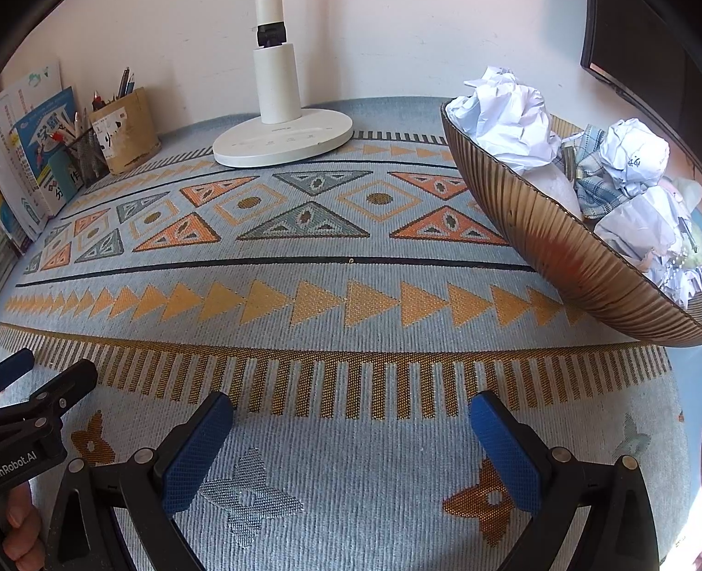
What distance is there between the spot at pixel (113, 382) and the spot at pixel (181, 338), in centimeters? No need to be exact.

approx 5 cm

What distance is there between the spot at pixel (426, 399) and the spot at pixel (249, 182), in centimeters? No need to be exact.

approx 22 cm

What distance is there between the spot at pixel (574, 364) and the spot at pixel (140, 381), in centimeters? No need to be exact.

approx 23 cm

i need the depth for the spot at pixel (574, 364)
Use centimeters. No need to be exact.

I'd estimate 11 cm.

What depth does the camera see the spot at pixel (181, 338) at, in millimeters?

About 129 mm.

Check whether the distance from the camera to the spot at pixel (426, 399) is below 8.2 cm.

No.

